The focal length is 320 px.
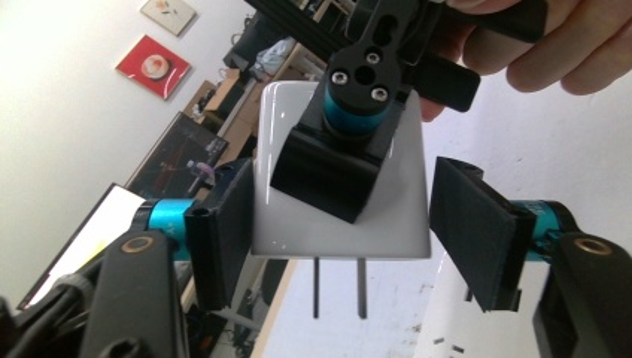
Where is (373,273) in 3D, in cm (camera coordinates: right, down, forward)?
(5.8, 9.7, 33.0)

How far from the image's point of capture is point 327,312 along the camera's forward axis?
0.36 meters

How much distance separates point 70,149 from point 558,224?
350.9cm

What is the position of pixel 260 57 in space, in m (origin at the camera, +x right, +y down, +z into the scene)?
(-0.408, -0.882, 2.344)

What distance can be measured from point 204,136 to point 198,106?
152.9 centimetres

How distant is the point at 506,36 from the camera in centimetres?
12.3

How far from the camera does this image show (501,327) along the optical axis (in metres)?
0.17

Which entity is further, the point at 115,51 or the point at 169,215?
the point at 115,51

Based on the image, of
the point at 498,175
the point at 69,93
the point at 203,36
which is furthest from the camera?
the point at 203,36

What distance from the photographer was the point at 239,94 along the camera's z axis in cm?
289.4

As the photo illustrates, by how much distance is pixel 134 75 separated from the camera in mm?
3115

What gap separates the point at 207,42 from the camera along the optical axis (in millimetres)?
3439

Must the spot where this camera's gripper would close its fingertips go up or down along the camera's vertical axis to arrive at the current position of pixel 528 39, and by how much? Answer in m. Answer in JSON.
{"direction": "up", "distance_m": 0.057}

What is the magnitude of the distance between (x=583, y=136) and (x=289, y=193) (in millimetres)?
234

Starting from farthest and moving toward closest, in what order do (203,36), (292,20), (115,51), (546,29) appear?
(203,36), (115,51), (292,20), (546,29)

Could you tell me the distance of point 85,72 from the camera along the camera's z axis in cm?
294.4

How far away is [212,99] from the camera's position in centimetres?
302.7

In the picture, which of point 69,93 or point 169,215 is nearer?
point 169,215

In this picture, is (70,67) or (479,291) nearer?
(479,291)

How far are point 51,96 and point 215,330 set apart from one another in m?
2.46

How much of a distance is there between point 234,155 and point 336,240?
264.4 centimetres

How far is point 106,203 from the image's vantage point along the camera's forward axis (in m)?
1.53

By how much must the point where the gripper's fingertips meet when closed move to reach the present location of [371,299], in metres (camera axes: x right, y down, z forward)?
(0.044, 0.108, 0.197)

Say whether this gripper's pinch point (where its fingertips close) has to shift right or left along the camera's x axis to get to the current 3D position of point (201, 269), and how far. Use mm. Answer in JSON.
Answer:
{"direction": "left", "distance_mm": 36}

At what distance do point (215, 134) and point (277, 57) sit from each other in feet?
2.56

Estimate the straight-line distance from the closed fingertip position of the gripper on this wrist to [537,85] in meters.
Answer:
0.09

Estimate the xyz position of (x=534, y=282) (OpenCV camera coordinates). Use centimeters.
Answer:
(11.4, 5.4, 16.8)
